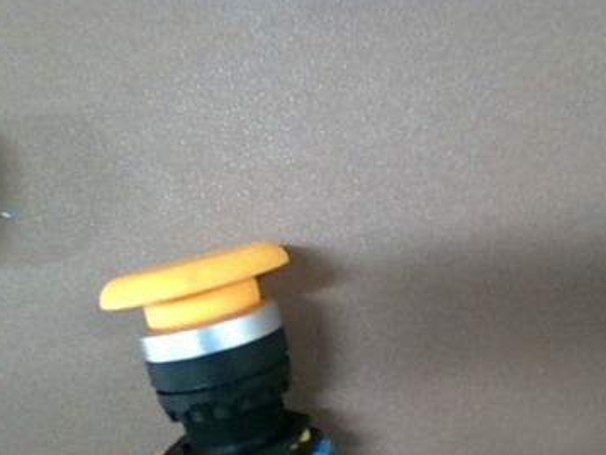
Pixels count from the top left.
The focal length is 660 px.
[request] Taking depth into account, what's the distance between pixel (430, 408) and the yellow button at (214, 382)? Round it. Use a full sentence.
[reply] The yellow button at (214, 382) lies at a distance from pixel (430, 408) of about 5 centimeters.
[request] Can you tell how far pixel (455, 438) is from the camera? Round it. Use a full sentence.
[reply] Relative to the camera, pixel (455, 438) sits at a depth of 14 centimeters.
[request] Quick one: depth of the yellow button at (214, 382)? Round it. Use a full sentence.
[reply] The camera sees the yellow button at (214, 382) at a depth of 13 centimeters.
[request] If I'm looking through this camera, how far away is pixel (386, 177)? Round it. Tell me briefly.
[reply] Pixel (386, 177) sits 15 centimeters from the camera.
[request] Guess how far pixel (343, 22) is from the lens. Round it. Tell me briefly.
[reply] In camera coordinates, pixel (343, 22) has a depth of 15 centimeters.
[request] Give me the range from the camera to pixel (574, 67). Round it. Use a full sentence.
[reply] Seen from the camera, pixel (574, 67) lies at a depth of 14 centimeters.
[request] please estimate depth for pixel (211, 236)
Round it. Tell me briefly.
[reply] The picture puts pixel (211, 236) at a depth of 16 centimeters.
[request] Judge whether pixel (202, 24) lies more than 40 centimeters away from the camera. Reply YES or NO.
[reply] NO
